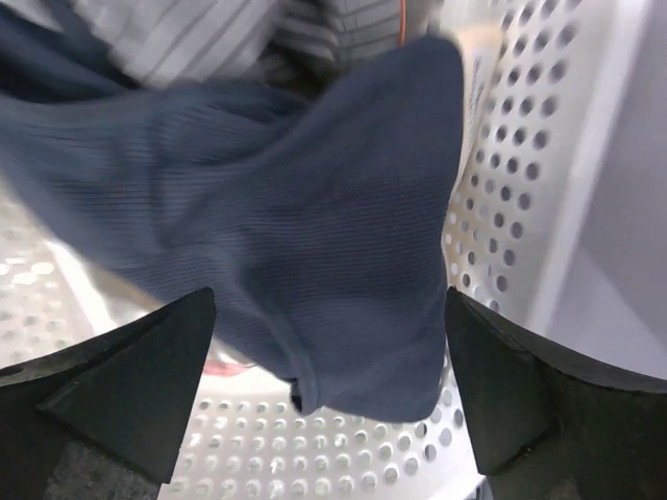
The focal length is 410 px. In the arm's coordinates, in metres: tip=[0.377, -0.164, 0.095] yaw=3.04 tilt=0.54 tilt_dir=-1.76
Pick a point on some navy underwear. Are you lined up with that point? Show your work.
Navy underwear: pixel (313, 229)
Where the gripper would land: (326, 288)
Error right in the image ~ -0.004 m
Error up in the image ~ 0.024 m
Image right, in the arm's axes = (cos(yaw), sin(yaw)) = (cos(3.04), sin(3.04)) = (-0.995, 0.101)
Image up, in the arm's axes = (-sin(yaw), cos(yaw)) = (-0.101, -0.995)
Move = error right * image right + error up * image up = -0.004 * (-0.995, 0.101) + 0.024 * (-0.101, -0.995) = (0.002, -0.024) m
Target = tip + move = (0.377, -0.164) + (0.002, -0.024) = (0.379, -0.188) m
Length of the move = sqrt(0.002**2 + (-0.024)**2) = 0.024 m
Lined up (within 0.02 m)? 0.024 >= 0.02, so no
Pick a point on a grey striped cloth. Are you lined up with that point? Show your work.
Grey striped cloth: pixel (229, 31)
Where the gripper would land: (326, 288)
Error right in the image ~ -0.028 m
Error up in the image ~ 0.088 m
Image right, in the arm's axes = (cos(yaw), sin(yaw)) = (cos(3.04), sin(3.04)) = (-0.995, 0.101)
Image up, in the arm's axes = (-sin(yaw), cos(yaw)) = (-0.101, -0.995)
Move = error right * image right + error up * image up = -0.028 * (-0.995, 0.101) + 0.088 * (-0.101, -0.995) = (0.019, -0.090) m
Target = tip + move = (0.377, -0.164) + (0.019, -0.090) = (0.396, -0.254) m
Length of the move = sqrt(0.019**2 + (-0.090)**2) = 0.092 m
Lined up (within 0.02 m)? 0.092 >= 0.02, so no
